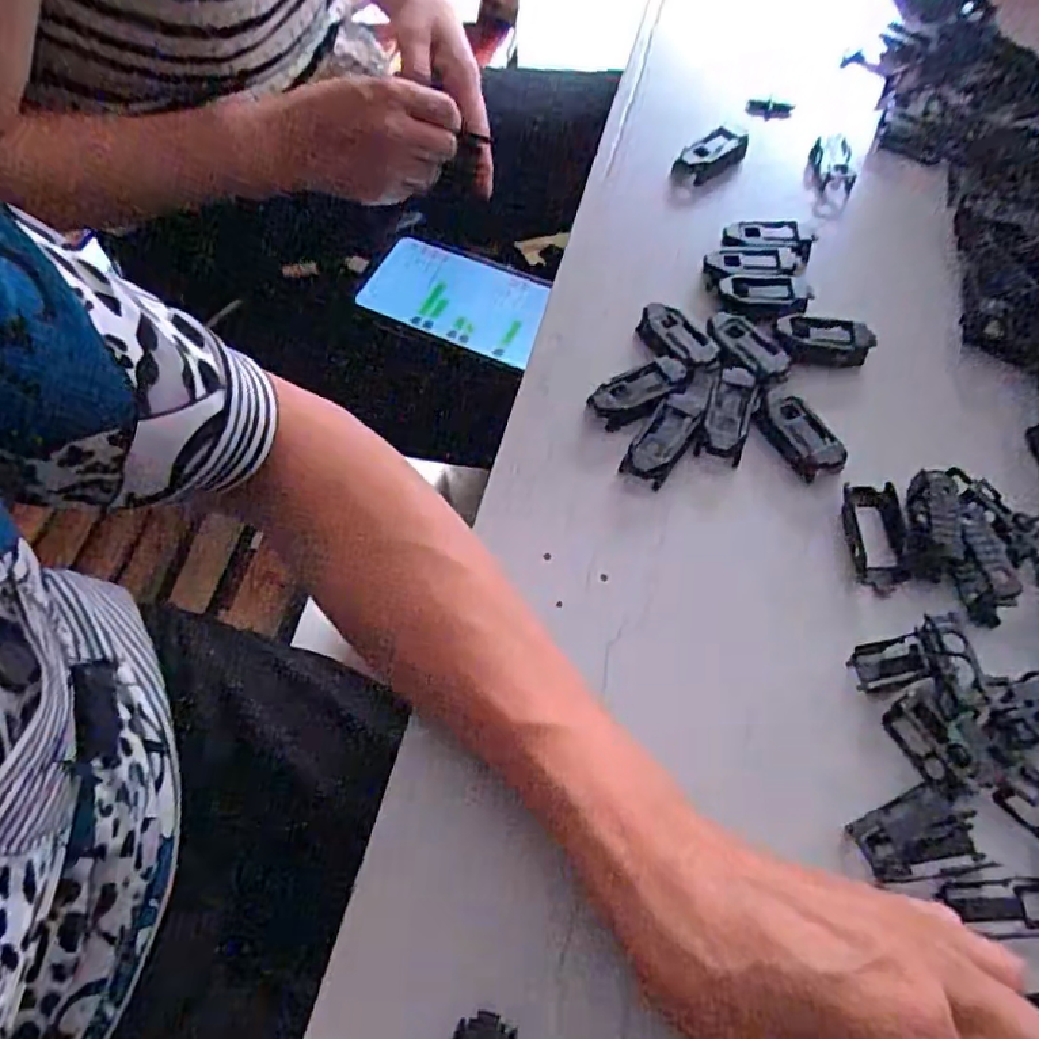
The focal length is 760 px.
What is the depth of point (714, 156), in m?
0.459
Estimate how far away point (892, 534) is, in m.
0.337
